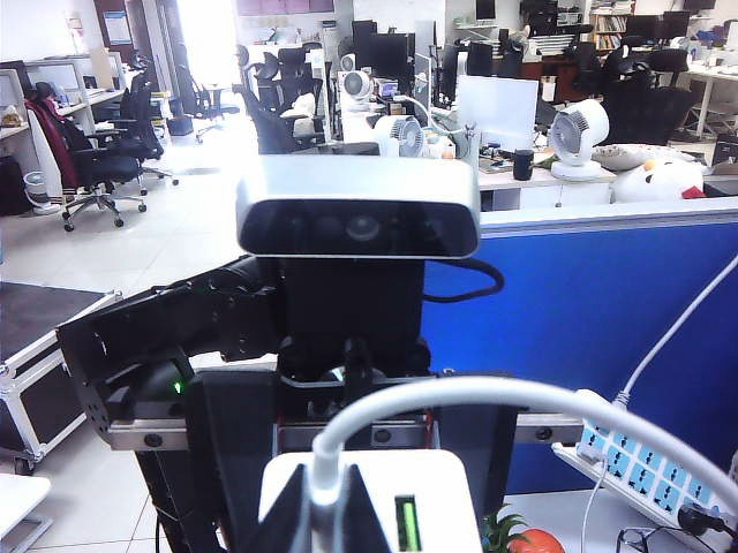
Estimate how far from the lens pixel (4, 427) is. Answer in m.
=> I'd say 1.696 m.
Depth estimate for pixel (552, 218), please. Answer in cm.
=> Looks like 61.2 cm.
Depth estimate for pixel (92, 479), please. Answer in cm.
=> About 178.2 cm from the camera.
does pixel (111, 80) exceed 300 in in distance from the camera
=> No
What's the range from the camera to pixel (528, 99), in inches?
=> About 89.5 in.
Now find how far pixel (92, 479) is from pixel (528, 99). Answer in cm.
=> About 222.9 cm.
